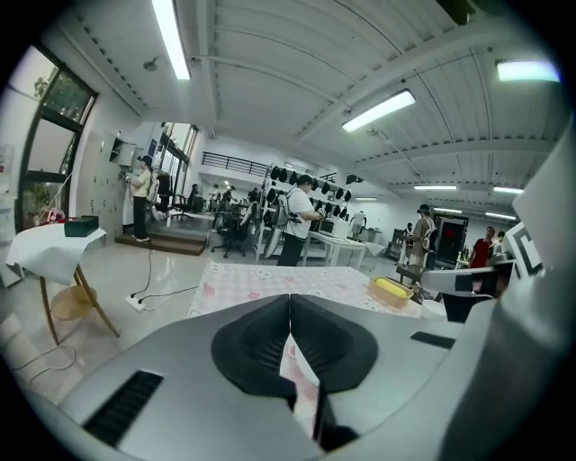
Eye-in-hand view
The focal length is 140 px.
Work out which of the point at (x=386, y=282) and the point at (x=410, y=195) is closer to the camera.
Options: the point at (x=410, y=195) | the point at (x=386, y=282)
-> the point at (x=386, y=282)
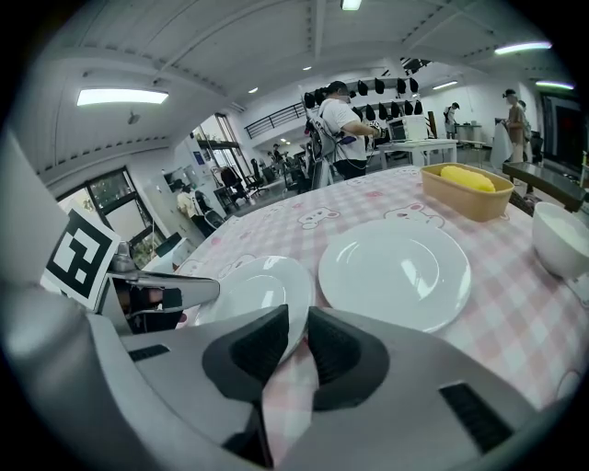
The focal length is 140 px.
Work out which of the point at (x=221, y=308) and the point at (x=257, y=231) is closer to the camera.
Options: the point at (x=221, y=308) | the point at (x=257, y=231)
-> the point at (x=221, y=308)
